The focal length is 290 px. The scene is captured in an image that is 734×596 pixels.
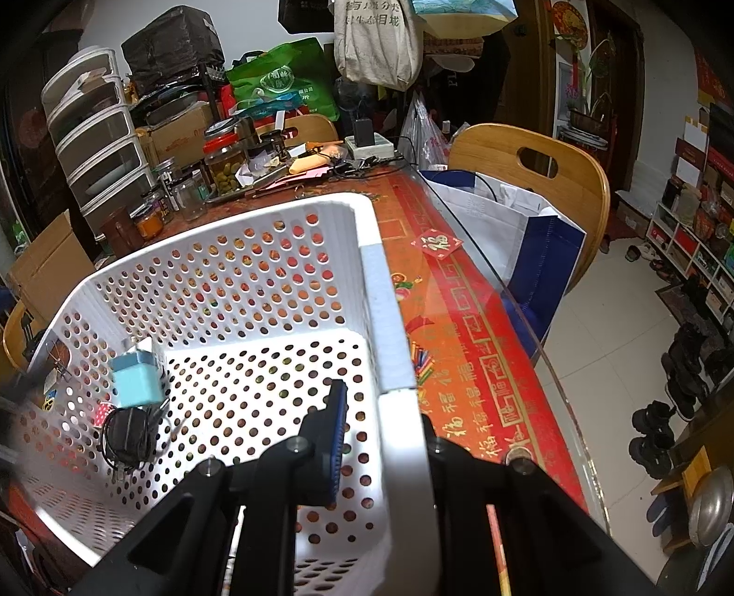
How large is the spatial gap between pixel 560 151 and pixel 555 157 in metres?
0.017

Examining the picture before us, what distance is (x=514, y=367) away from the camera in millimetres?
219

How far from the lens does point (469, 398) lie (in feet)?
0.676

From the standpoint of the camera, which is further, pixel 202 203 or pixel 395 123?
pixel 395 123

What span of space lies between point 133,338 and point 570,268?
0.619 metres

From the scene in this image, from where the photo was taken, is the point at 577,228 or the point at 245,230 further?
the point at 577,228

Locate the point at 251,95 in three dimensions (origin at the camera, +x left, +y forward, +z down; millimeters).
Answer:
(465, 879, -838)

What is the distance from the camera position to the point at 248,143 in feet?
1.867

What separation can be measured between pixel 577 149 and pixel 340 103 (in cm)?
97.9

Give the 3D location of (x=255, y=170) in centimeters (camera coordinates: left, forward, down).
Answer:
(25.7, 58.3, -30.0)

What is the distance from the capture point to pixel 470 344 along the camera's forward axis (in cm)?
24.2

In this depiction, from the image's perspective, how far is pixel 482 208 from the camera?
44.9cm

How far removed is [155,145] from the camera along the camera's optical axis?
2.591ft

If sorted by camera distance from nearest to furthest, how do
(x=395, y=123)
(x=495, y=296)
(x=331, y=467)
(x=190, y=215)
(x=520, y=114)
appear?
(x=331, y=467)
(x=495, y=296)
(x=190, y=215)
(x=395, y=123)
(x=520, y=114)

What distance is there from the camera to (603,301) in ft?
3.939

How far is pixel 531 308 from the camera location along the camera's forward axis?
51.0cm

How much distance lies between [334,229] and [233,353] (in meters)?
0.132

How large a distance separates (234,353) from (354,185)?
0.424m

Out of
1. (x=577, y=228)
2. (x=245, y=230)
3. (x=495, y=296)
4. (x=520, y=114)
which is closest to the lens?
(x=245, y=230)

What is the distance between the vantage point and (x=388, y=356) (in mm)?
86

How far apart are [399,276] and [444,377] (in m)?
0.132

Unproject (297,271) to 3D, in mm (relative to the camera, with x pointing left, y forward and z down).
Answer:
(45, 179, -18)
